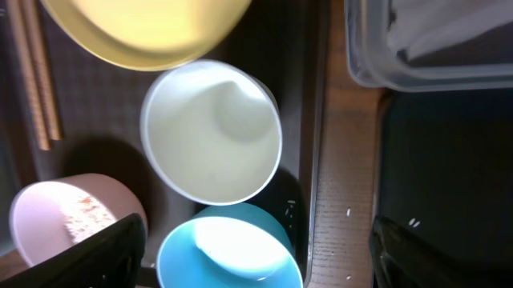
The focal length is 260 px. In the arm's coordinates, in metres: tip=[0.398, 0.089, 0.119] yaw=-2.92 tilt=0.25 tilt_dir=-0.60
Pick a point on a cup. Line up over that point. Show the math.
Cup: at (212, 132)
Going straight down, the gripper lands at: (268, 189)
Error right in the image ≈ -0.053 m
Error up in the image ≈ 0.014 m
Image right, in the arm's axes = (cos(yaw), sin(yaw)) = (cos(-2.92), sin(-2.92)) = (-0.976, -0.220)
Image up, in the arm's axes = (-sin(yaw), cos(yaw)) = (0.220, -0.976)
Move = error right × image right + error up × image up = -0.053 × (-0.976, -0.220) + 0.014 × (0.220, -0.976) = (0.055, -0.002) m
Target = tip + move = (0.398, 0.089) + (0.055, -0.002) = (0.453, 0.087) m
Distance to move = √(0.055² + (-0.002)²) = 0.055 m
Lined up to begin with (within 0.02 m)? 0.055 ≥ 0.02, so no
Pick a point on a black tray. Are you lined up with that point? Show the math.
Black tray: at (449, 160)
Going straight down, the gripper lands at: (268, 189)
Error right in the image ≈ 0.128 m
Error up in the image ≈ -0.002 m
Image right, in the arm's axes = (cos(yaw), sin(yaw)) = (cos(-2.92), sin(-2.92)) = (-0.976, -0.220)
Image up, in the arm's axes = (-sin(yaw), cos(yaw)) = (0.220, -0.976)
Move = error right × image right + error up × image up = 0.128 × (-0.976, -0.220) + (-0.002) × (0.220, -0.976) = (-0.125, -0.026) m
Target = tip + move = (0.398, 0.089) + (-0.125, -0.026) = (0.273, 0.063) m
Distance to move = √((-0.125)² + (-0.026)²) = 0.128 m
Lined up (within 0.02 m)? 0.128 ≥ 0.02, so no
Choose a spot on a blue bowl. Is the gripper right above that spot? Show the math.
Blue bowl: at (228, 252)
Going straight down, the gripper lands at: (268, 189)
Error right in the image ≈ -0.047 m
Error up in the image ≈ -0.109 m
Image right, in the arm's axes = (cos(yaw), sin(yaw)) = (cos(-2.92), sin(-2.92)) = (-0.976, -0.220)
Image up, in the arm's axes = (-sin(yaw), cos(yaw)) = (0.220, -0.976)
Move = error right × image right + error up × image up = -0.047 × (-0.976, -0.220) + (-0.109) × (0.220, -0.976) = (0.022, 0.117) m
Target = tip + move = (0.398, 0.089) + (0.022, 0.117) = (0.420, 0.206) m
Distance to move = √(0.022² + 0.117²) = 0.119 m
Lined up (within 0.02 m)? 0.119 ≥ 0.02, so no
